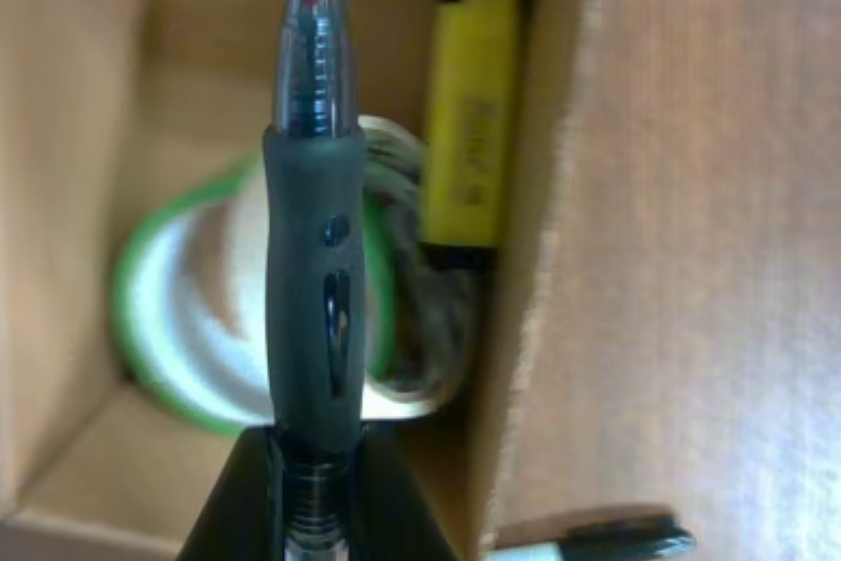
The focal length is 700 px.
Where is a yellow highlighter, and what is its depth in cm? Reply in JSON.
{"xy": [481, 3], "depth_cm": 21.2}
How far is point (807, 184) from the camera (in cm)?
23.3
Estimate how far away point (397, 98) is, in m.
0.243
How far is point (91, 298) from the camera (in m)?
0.244
